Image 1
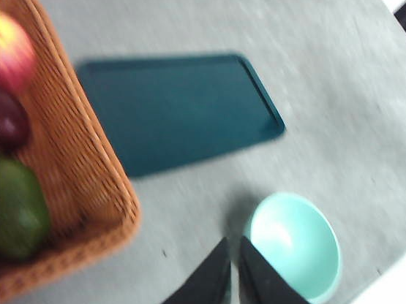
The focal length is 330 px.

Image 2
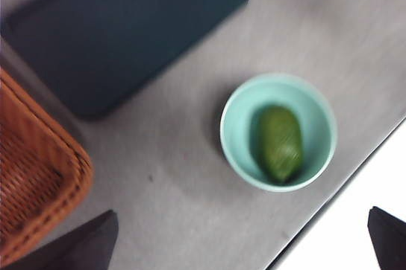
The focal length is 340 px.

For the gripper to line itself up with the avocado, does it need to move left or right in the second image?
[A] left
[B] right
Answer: B
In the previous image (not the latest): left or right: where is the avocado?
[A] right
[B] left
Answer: B
